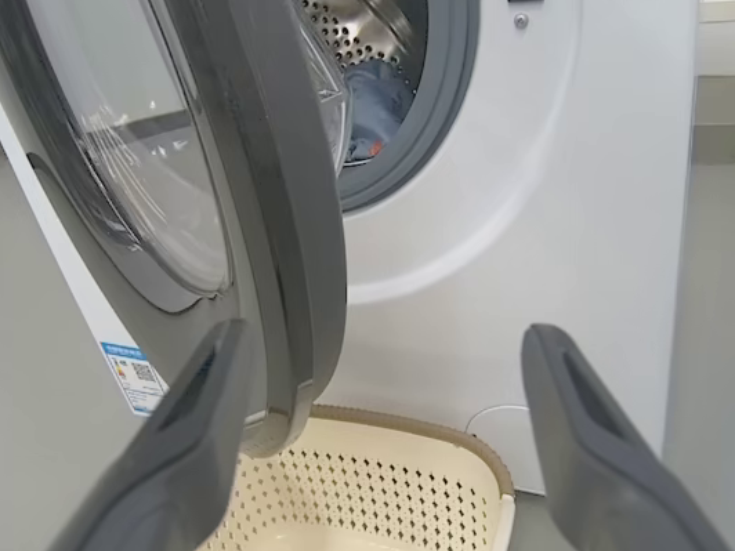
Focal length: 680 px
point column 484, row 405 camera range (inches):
21.9
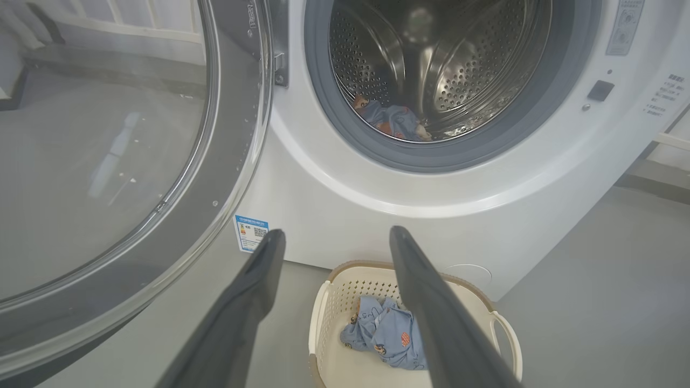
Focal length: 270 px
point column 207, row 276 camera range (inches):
21.0
